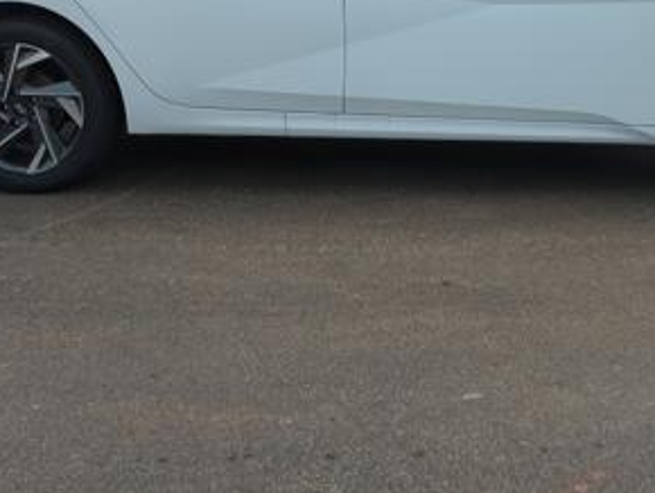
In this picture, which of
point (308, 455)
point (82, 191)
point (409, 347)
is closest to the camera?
point (308, 455)

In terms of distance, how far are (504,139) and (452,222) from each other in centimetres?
42

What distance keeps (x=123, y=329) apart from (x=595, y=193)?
7.28 ft

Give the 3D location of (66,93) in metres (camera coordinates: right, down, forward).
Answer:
(-1.10, -0.65, 5.04)

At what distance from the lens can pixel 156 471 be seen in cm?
309

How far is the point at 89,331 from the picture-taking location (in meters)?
3.90

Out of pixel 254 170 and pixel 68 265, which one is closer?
pixel 68 265

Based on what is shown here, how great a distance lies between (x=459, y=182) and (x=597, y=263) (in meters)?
1.12

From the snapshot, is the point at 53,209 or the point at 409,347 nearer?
the point at 409,347

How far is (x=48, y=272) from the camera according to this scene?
4.40 m

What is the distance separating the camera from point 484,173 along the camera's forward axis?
213 inches

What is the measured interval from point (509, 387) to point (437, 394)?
0.21m

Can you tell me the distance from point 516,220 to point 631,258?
58cm

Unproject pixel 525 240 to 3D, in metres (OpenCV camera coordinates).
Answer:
(0.76, -0.02, 4.54)

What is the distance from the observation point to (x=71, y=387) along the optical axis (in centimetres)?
353

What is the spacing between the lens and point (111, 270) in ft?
14.4

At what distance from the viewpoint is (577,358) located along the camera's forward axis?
3.59 m

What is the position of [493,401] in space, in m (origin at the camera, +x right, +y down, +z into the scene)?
(0.47, 0.43, 3.36)

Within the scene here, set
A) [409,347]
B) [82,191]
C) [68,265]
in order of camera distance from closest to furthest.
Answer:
[409,347]
[68,265]
[82,191]

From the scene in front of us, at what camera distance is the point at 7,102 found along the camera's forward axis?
16.7 feet

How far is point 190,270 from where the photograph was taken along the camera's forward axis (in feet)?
14.4

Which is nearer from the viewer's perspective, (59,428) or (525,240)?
(59,428)

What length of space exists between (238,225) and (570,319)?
1.56 m
